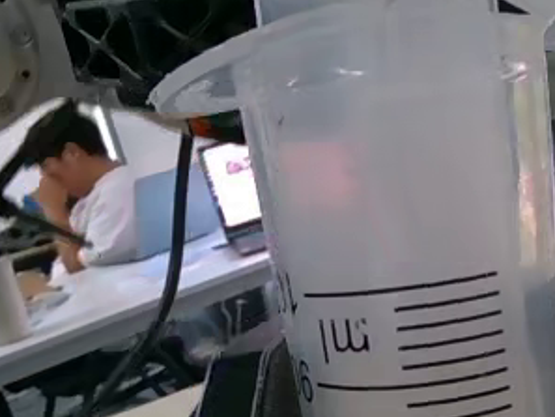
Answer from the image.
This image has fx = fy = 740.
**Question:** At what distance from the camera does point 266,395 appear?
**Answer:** Roughly 0.079 m.

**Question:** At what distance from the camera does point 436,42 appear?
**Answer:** Roughly 0.076 m.

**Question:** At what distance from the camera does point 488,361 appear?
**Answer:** Roughly 0.075 m.

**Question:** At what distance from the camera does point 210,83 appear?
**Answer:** Roughly 0.090 m.

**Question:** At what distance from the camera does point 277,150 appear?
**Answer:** Roughly 0.083 m.

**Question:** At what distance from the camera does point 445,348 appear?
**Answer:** Roughly 0.075 m.

